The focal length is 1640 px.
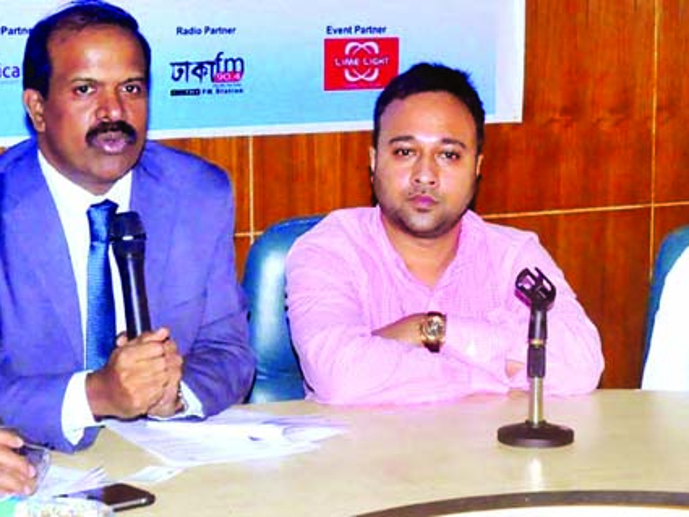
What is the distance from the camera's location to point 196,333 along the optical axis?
362cm

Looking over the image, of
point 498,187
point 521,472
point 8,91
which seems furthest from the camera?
point 498,187

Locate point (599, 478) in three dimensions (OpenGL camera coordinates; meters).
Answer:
(0.44, -0.38, -2.86)

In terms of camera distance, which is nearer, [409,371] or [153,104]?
[409,371]

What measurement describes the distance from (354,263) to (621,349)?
2365 millimetres

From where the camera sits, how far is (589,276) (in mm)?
5691

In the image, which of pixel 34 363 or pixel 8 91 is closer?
pixel 34 363

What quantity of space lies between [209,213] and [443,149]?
545mm

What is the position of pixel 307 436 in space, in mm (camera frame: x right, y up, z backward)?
(-70, -336, -3085)

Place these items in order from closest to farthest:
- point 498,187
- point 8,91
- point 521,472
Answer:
point 521,472
point 8,91
point 498,187

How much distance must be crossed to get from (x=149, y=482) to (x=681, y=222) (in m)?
3.45

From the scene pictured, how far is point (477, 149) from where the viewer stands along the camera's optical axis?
379cm

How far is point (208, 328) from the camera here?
3603 mm

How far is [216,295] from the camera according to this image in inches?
142

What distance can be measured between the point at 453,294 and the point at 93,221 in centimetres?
84

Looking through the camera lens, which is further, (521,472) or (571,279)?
(571,279)

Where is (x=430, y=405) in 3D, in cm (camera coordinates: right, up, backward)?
(18, -30, -335)

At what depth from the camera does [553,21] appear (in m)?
5.43

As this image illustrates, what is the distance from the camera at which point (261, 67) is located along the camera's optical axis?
4.85m

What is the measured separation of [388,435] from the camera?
312 centimetres

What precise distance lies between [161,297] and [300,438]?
0.65 m

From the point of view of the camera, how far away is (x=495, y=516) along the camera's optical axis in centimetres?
272

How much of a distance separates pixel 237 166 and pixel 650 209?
1.63m
